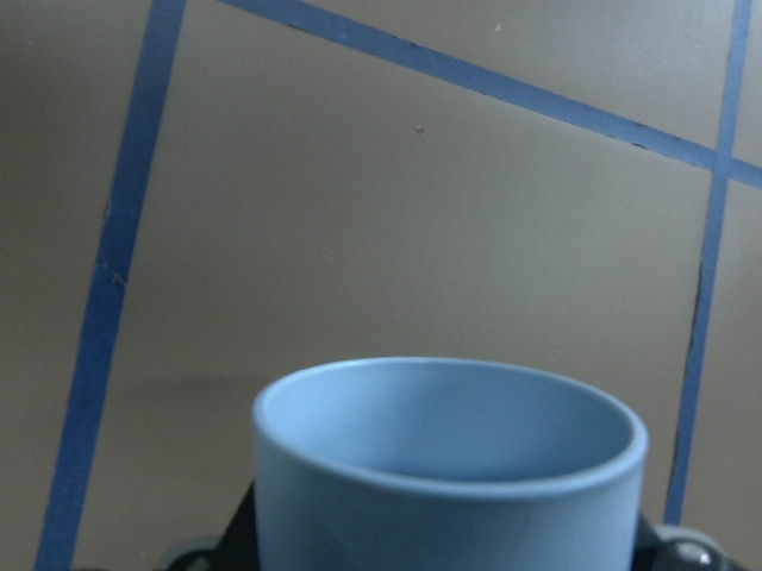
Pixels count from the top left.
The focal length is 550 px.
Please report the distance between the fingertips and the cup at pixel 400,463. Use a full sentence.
The gap between the jaw tips and the cup at pixel 400,463 is about 2.1 centimeters.
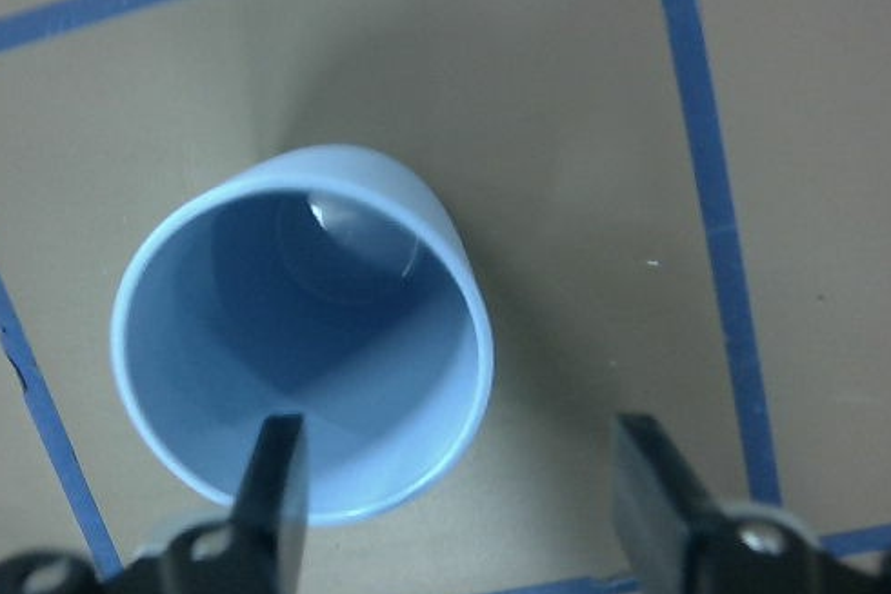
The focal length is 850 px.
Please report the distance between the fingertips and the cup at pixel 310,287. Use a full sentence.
The gap between the jaw tips and the cup at pixel 310,287 is about 13.0 centimeters.
